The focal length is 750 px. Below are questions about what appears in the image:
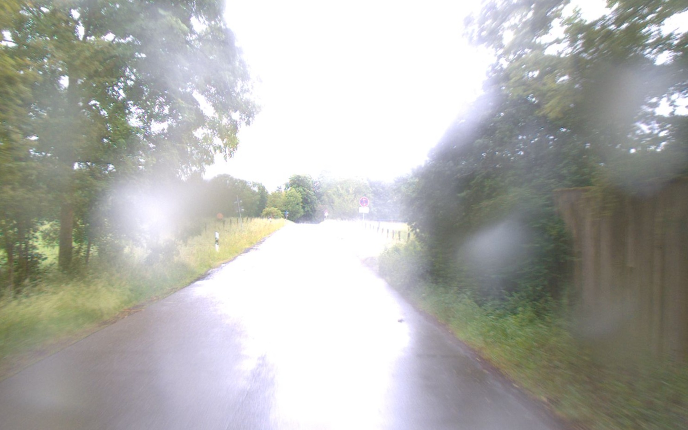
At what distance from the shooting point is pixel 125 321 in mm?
11201

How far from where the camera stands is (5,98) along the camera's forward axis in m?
8.93

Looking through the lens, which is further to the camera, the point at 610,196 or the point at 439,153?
the point at 439,153

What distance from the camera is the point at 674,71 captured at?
10398 mm

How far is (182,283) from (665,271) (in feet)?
41.7

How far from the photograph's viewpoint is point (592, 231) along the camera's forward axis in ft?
34.7

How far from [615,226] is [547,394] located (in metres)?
3.80

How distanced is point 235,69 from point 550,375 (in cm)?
1249

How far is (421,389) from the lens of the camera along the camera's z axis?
22.7 ft

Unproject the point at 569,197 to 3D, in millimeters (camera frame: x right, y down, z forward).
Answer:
(3378, -250, 11341)

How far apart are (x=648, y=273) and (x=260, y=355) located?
4594 mm

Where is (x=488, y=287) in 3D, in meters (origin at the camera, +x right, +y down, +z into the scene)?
(2.30, 1.11, 12.11)

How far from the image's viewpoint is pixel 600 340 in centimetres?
892

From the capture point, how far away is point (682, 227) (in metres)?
8.09

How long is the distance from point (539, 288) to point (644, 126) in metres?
4.88

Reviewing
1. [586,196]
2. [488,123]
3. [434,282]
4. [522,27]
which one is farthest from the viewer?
[434,282]

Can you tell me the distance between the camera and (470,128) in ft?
49.8

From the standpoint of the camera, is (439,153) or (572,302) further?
(439,153)

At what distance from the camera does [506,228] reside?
1178cm

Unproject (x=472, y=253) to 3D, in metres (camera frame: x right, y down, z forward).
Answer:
(2.07, 0.59, 12.19)

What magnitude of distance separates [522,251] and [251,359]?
5.10 metres

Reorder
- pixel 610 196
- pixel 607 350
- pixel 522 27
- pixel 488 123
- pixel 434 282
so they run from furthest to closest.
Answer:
pixel 434 282 → pixel 488 123 → pixel 610 196 → pixel 522 27 → pixel 607 350

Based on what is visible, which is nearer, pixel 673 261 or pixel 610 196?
pixel 673 261
